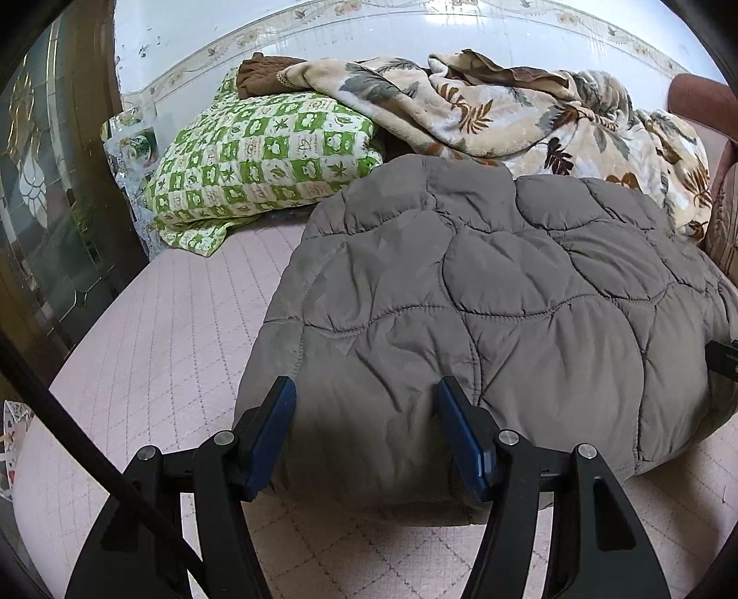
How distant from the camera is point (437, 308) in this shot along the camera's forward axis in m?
0.137

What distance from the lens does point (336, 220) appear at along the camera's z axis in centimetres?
22.5

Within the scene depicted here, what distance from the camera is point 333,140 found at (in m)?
0.333

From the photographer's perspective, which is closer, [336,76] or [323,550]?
[323,550]

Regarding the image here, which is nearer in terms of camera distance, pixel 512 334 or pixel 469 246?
pixel 512 334

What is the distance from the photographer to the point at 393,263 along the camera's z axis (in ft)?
0.543

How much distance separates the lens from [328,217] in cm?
23.2

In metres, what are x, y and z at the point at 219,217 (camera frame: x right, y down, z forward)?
(-0.275, -0.168, 0.459)

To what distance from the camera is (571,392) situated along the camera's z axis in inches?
3.52

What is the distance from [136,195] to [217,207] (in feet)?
1.559

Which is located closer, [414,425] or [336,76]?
[414,425]

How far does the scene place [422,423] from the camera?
0.347 feet

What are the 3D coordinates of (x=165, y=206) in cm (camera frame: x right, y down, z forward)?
(-39.9, -20.0, 43.1)

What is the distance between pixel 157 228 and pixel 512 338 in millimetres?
646

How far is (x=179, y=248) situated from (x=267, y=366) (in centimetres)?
52.0

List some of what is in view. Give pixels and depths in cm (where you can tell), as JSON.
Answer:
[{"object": "white wall", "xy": [322, 36]}, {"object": "green-and-white checked pillow", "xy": [262, 152], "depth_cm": 35.7}, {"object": "pink quilted mattress", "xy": [152, 349], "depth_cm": 28.3}]

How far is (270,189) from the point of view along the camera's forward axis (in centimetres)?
39.6
